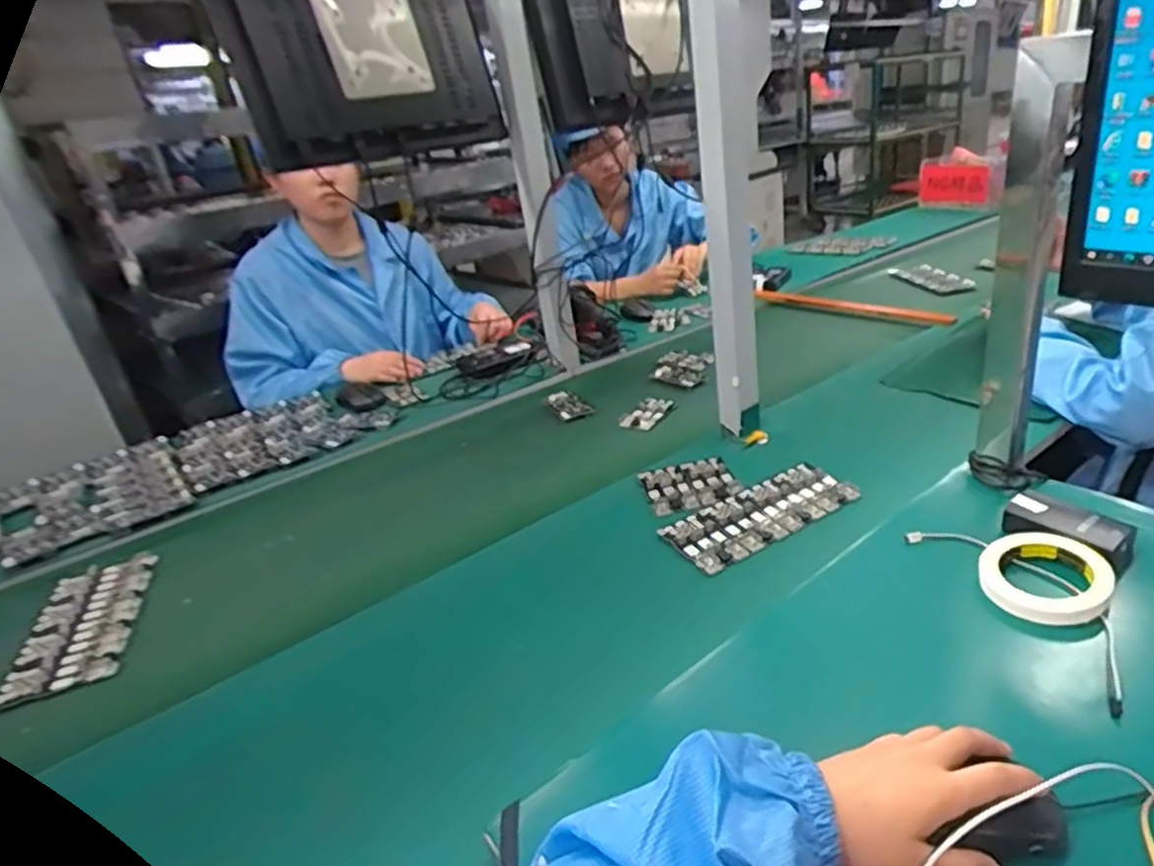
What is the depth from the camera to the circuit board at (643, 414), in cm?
112.8
